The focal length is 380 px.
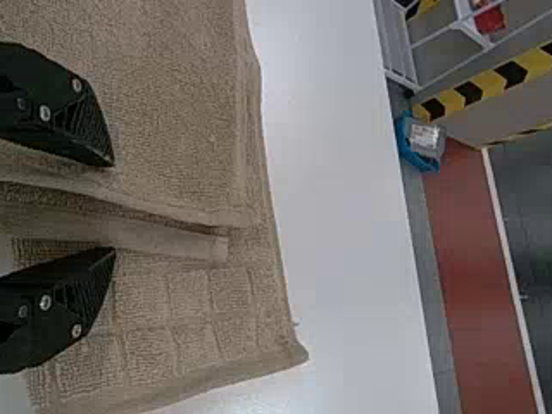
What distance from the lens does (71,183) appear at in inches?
7.19

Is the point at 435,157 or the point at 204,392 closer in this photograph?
the point at 204,392

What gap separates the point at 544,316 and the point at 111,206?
10.571 feet

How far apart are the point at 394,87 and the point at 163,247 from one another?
7.056 feet

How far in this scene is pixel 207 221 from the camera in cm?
23.1

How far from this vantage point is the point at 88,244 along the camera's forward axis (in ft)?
0.631

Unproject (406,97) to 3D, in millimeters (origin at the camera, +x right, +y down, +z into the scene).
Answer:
(729, -620, 2172)

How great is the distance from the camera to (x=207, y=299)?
22.9 cm

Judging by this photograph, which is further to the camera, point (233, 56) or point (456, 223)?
point (456, 223)

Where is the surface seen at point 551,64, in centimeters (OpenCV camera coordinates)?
(120.3, -62.7, 173.7)

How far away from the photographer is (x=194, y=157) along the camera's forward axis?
23.7 centimetres

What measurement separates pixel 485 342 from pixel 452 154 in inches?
43.31

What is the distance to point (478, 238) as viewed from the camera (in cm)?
235.4

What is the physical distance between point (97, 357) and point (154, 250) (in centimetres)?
6.2

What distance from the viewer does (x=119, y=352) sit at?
0.190 m

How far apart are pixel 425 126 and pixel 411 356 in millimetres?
1842

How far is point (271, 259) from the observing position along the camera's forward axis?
266 mm

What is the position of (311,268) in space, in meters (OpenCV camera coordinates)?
(0.026, 0.047, 0.291)

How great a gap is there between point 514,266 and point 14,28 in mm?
2991

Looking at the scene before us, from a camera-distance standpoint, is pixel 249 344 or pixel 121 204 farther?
pixel 249 344

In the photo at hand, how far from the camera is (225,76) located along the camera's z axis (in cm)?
26.3

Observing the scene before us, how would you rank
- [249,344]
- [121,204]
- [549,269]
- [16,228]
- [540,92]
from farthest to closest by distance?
1. [549,269]
2. [540,92]
3. [249,344]
4. [121,204]
5. [16,228]

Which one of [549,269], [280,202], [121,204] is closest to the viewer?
[121,204]
